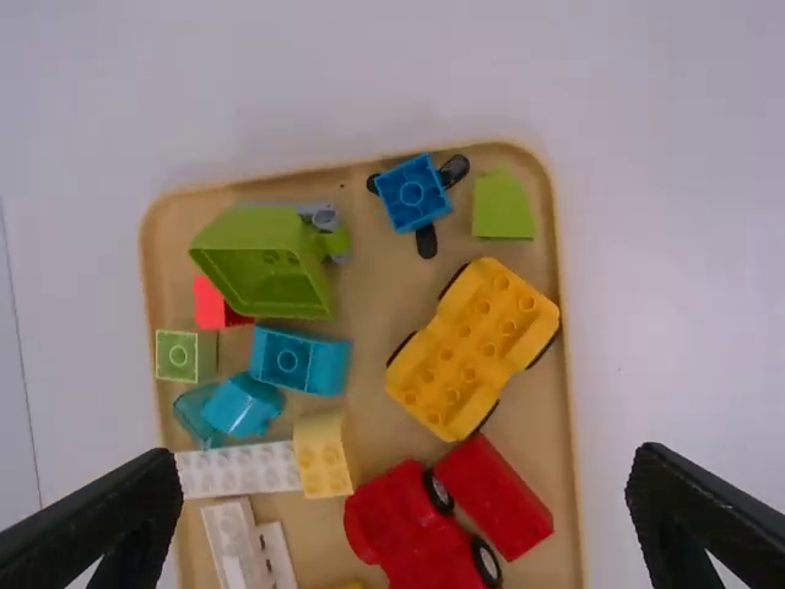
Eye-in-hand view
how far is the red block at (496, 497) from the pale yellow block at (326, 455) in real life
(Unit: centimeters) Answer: 9.9 cm or so.
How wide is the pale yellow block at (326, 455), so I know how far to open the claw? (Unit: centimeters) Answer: That'd be about 3.4 cm.
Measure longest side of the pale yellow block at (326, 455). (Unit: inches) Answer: I'd put the pale yellow block at (326, 455) at 2.0 in.
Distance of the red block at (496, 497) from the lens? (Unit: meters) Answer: I'd estimate 0.260 m.
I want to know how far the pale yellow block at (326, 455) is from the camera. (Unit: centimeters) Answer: The camera is 28.2 cm from the pale yellow block at (326, 455).
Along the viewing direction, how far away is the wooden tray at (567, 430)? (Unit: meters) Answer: Roughly 0.268 m from the viewpoint.
